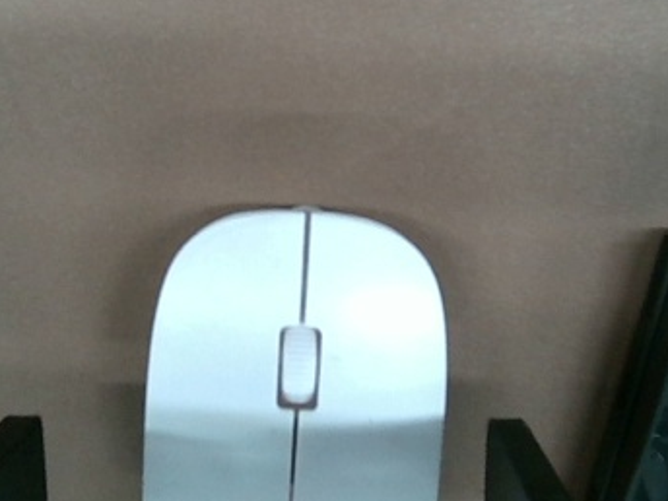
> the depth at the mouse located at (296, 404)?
About 0.14 meters
